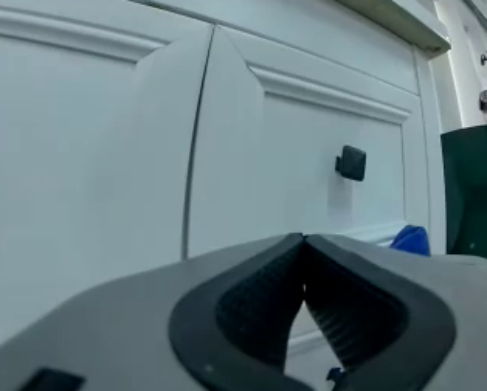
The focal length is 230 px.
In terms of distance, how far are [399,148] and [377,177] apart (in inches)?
2.28

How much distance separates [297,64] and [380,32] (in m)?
0.174

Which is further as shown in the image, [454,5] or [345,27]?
[454,5]

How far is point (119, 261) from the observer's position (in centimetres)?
16.4

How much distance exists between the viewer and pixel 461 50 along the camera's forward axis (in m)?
1.404

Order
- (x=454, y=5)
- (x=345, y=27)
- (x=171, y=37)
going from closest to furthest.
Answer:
1. (x=171, y=37)
2. (x=345, y=27)
3. (x=454, y=5)

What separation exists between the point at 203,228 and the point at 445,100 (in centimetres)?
216.2

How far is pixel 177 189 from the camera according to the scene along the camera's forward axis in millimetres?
171

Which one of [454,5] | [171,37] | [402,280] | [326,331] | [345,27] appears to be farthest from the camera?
[454,5]

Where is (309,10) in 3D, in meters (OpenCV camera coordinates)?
(0.063, -0.197, 0.192)

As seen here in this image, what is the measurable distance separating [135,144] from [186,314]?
0.424 feet

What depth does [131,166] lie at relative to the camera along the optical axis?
0.531ft

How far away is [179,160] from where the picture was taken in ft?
0.555

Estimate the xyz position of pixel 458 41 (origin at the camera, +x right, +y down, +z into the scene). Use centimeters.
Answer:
(217.8, -147.1, 138.3)

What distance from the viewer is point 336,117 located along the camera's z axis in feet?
0.696

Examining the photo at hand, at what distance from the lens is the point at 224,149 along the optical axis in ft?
0.583

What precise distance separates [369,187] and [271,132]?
12.9cm

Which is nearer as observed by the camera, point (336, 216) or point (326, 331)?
point (326, 331)

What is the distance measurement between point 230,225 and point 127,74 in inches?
5.26

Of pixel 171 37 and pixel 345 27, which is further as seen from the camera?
pixel 345 27

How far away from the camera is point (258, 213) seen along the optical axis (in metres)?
0.191

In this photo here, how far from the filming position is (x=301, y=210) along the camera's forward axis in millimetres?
206

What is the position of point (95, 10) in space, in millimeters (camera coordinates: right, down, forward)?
(-125, -129, 137)
